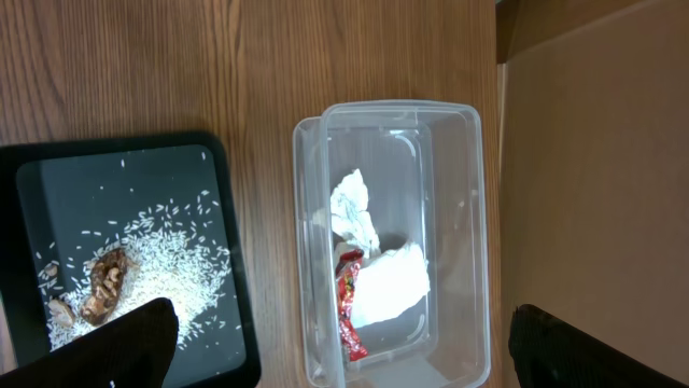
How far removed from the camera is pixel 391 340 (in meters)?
0.468

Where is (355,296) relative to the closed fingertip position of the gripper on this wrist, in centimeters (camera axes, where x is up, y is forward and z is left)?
(-8.5, 31.3, -1.2)

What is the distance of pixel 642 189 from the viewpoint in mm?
381

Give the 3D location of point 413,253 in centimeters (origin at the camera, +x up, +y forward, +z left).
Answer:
(-7.2, 43.3, -8.4)

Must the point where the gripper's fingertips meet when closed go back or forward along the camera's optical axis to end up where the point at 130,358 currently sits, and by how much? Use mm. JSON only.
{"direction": "back", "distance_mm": 20}

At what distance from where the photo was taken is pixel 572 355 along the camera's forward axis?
0.071 meters

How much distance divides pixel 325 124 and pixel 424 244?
0.801 feet

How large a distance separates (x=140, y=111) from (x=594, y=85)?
528 millimetres

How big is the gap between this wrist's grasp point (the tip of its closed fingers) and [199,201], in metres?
0.312

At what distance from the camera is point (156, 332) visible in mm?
85

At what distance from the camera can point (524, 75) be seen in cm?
53.0

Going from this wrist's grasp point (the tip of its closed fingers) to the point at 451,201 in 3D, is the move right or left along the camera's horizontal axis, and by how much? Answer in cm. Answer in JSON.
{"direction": "right", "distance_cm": 13.3}

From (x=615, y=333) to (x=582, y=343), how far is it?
1.438 feet

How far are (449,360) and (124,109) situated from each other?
0.467m

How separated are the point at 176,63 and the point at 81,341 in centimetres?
35.3

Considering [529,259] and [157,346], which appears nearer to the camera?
[157,346]

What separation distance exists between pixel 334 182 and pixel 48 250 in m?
0.286

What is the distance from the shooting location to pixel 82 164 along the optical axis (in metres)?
0.323

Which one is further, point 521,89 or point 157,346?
point 521,89

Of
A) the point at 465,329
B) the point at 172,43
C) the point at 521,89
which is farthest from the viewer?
the point at 521,89

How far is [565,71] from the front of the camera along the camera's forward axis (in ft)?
1.549

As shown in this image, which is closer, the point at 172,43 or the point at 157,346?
the point at 157,346

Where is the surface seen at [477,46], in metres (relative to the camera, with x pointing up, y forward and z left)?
(0.222, 0.520, -0.196)

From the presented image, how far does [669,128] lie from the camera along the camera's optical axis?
361 mm

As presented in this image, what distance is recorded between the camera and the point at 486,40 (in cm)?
52.7

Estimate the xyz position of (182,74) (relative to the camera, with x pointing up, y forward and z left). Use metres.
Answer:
(0.124, 0.358, 0.169)

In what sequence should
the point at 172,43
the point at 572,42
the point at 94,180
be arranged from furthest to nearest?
the point at 572,42, the point at 172,43, the point at 94,180
